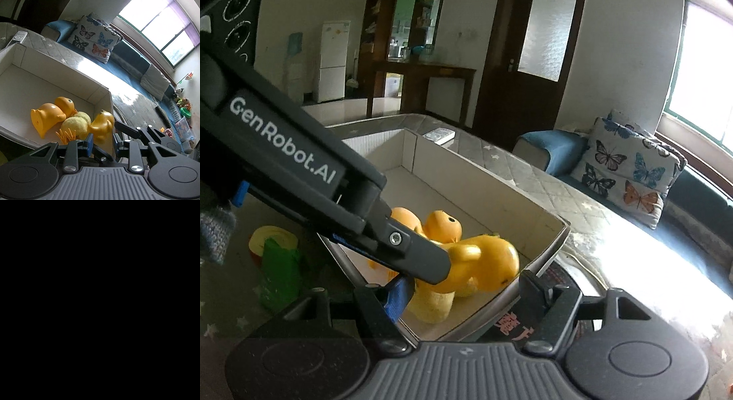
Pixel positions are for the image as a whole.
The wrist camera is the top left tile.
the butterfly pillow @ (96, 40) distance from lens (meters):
1.341
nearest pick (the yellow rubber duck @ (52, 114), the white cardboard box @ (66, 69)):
yellow rubber duck
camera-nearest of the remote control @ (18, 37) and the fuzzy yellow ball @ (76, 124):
fuzzy yellow ball
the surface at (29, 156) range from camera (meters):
0.063
